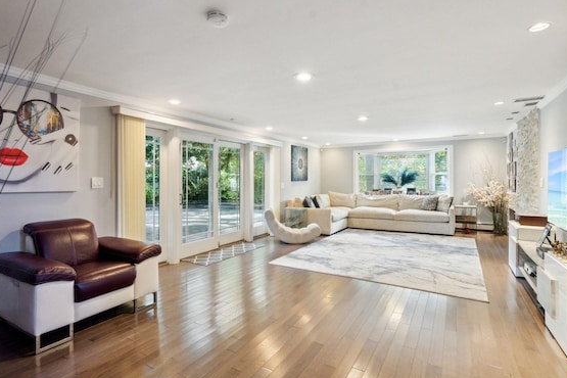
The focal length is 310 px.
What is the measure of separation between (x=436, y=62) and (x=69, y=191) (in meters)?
3.82

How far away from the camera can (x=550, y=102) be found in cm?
389

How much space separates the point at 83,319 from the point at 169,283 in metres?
1.08

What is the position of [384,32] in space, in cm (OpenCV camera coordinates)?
(70, -110, 217)

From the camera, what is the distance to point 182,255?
4753mm

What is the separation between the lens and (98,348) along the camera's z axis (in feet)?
7.52

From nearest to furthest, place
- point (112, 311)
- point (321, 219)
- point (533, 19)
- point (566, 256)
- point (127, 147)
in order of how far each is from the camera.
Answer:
point (533, 19) < point (566, 256) < point (112, 311) < point (127, 147) < point (321, 219)

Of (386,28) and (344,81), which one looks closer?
(386,28)

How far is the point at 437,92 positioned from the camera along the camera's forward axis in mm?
3689

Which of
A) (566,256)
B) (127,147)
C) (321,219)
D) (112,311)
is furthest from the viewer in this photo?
(321,219)

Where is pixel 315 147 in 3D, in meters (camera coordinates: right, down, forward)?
(0.89, -1.19, 8.88)

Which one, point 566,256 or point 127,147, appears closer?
point 566,256

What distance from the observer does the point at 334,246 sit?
564 cm

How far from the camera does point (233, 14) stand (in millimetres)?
1901

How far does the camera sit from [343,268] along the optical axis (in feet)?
14.2

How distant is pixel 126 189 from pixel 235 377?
2672 mm

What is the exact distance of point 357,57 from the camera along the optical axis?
262 centimetres

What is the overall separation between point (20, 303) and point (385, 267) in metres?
4.00

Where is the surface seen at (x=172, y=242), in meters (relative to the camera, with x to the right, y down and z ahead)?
(-1.64, 0.78, 4.52)

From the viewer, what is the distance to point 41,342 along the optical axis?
237cm

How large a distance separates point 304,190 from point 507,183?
4.55m

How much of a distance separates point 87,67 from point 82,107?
31.4 inches

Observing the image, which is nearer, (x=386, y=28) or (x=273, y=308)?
(x=386, y=28)
